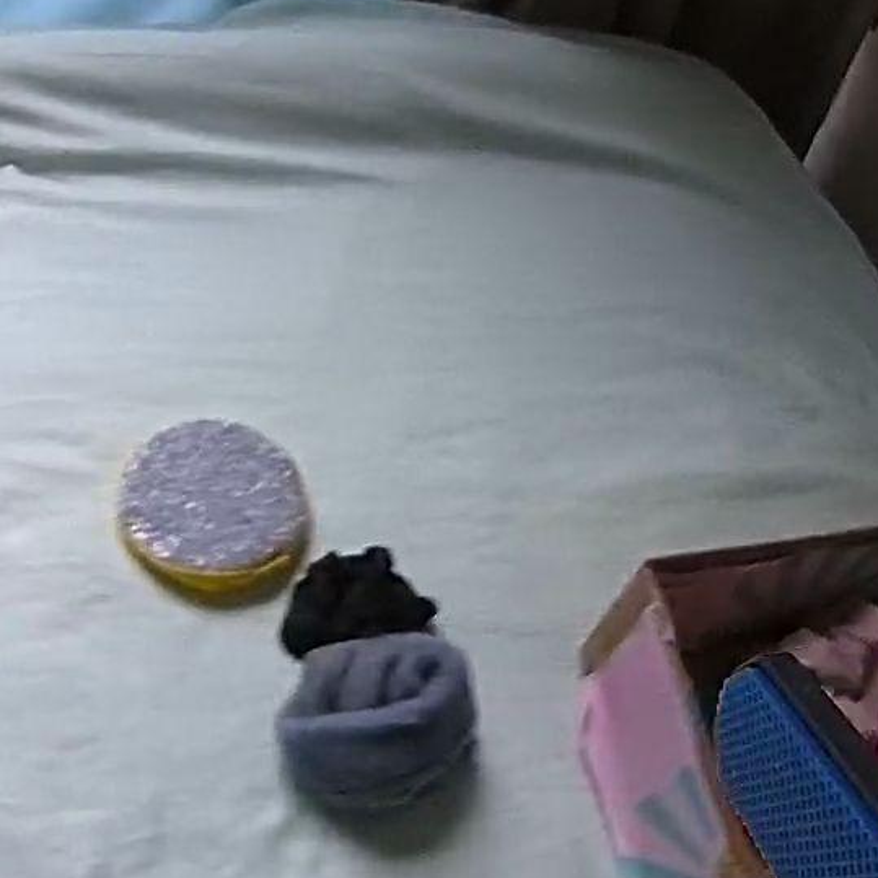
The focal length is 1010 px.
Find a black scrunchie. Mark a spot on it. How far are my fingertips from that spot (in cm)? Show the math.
Where the fingertips would meet: pixel (292, 650), depth ≈ 13.1 cm
Black scrunchie: pixel (357, 598), depth ≈ 52.9 cm
Ahead = object depth − fingertip depth = 52.9 − 13.1 = 39.8 cm
Right of the fingertips ≈ 3.4 cm
Down from the fingertips ≈ 7.7 cm
Total distance = √(ahead² + right² + down²) = √(39.8² + 3.4² + 7.7²) = 40.7 cm
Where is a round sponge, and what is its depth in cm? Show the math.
Pixel: (215, 505)
Opposite edges: (138, 448), (294, 577)
Span in the image = √((294 − 138)² + (577 − 448)²) = 202 px
Real span ≈ 11.7 cm
Distance = focal length × real span ÷ span in the image = 1010 × 11.7 ÷ 202 = 58.5 cm
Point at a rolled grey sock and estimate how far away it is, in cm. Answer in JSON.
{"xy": [378, 722], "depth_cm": 44.9}
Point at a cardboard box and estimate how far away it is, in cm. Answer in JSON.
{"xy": [657, 761], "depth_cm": 44.0}
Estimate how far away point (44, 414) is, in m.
0.590
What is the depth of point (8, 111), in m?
0.727
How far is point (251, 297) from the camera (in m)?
0.667
